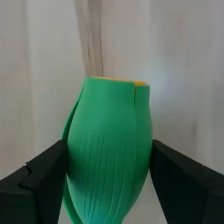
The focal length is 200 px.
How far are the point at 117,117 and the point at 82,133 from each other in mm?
19

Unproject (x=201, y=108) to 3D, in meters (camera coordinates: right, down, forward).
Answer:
(0.075, -0.003, 0.178)

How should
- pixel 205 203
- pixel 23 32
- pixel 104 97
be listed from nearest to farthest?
1. pixel 205 203
2. pixel 104 97
3. pixel 23 32

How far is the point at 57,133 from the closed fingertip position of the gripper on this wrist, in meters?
0.080

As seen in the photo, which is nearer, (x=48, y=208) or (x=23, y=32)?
(x=48, y=208)

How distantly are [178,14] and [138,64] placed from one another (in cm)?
5.2

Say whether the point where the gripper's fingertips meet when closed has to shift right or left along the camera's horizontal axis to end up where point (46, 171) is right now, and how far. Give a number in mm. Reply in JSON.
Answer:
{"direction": "left", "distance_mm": 20}

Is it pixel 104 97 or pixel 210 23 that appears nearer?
pixel 104 97

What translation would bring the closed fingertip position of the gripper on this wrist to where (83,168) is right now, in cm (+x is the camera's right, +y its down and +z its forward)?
(-1.1, 0.7, -1.5)

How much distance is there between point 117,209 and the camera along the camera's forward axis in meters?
0.099

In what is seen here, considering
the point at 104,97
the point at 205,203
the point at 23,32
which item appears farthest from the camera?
the point at 23,32

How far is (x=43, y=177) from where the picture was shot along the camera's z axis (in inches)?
2.54

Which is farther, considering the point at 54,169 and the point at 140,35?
the point at 140,35

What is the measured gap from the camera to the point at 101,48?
6.79 inches

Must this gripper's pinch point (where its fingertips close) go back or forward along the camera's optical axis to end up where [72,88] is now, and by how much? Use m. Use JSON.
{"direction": "forward", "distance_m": 0.064}

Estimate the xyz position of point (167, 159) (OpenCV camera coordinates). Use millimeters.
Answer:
(23, 19, 86)

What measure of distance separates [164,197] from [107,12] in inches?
5.83

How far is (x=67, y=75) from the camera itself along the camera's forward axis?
0.174 metres

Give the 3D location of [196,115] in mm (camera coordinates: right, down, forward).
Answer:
(70, 3, 179)

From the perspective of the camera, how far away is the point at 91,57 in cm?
17.3

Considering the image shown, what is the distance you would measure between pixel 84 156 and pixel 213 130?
0.422ft

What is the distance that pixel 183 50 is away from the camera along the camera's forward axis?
0.175 metres

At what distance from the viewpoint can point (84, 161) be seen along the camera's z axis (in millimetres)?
95

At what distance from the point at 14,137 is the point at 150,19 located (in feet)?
0.515

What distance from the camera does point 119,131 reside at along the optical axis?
3.73 inches

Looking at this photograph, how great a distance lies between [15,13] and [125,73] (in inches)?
4.43

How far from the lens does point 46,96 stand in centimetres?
17.5
